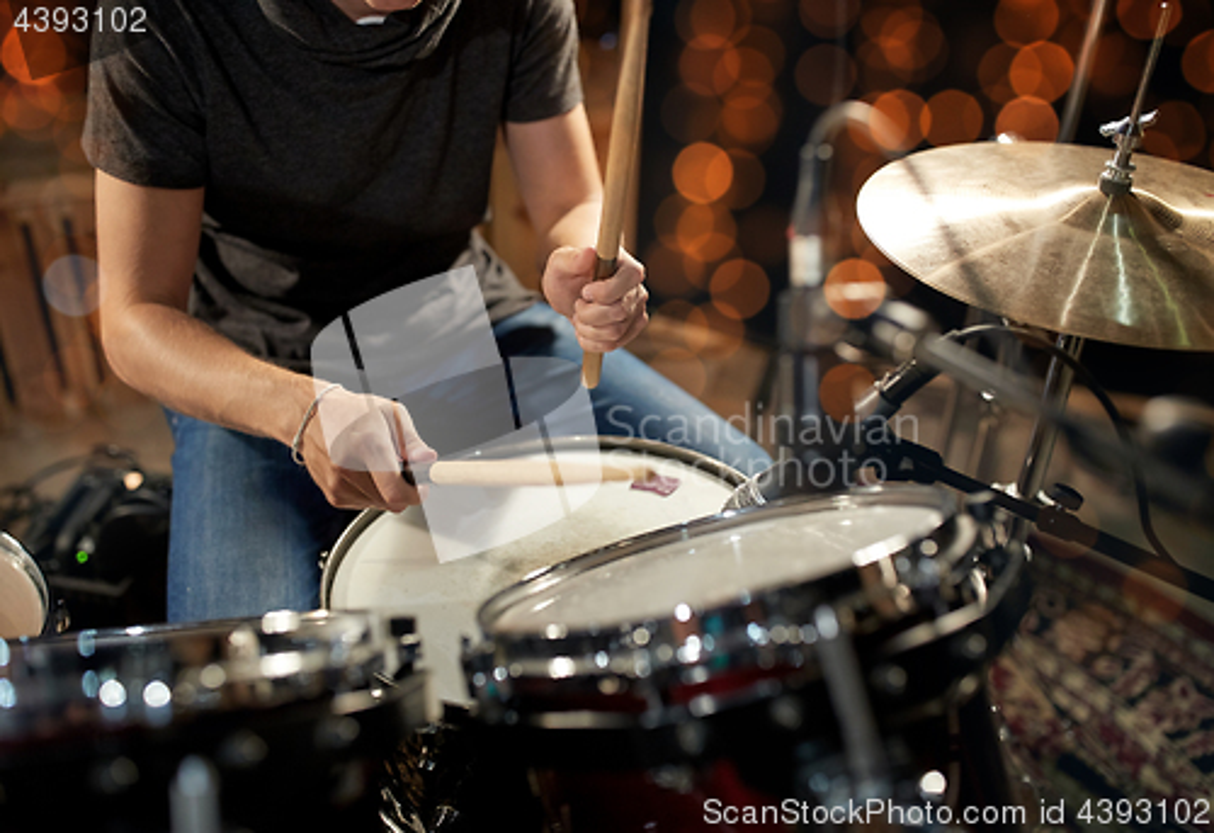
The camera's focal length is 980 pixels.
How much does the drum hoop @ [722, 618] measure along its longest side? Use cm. 31
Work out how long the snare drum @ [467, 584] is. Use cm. 36
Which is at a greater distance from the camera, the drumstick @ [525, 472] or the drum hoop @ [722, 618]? drumstick
